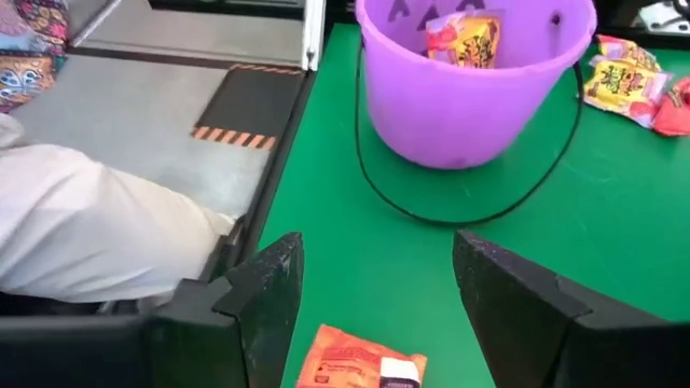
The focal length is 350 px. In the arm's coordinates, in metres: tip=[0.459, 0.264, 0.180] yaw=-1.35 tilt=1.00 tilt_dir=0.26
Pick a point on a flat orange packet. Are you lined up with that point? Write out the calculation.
Flat orange packet: at (360, 361)
Where the gripper would land if it went straight down: (373, 356)
Offset right in the picture ≈ -0.008 m
Offset up in the picture ≈ -0.003 m
Picture right, in the arm's axes = (cos(yaw), sin(yaw)) = (cos(-1.35), sin(-1.35)) = (0.219, -0.976)
Picture up, in the arm's axes = (-sin(yaw), cos(yaw)) = (0.976, 0.219)
Move = offset right × picture right + offset up × picture up = -0.008 × (0.219, -0.976) + (-0.003) × (0.976, 0.219) = (-0.005, 0.007) m
Target = tip + move = (0.459, 0.264) + (-0.005, 0.007) = (0.454, 0.271) m
Distance to move = √((-0.005)² + 0.007²) = 0.009 m
Lined up (within 0.02 m)? 0.009 < 0.02, so yes
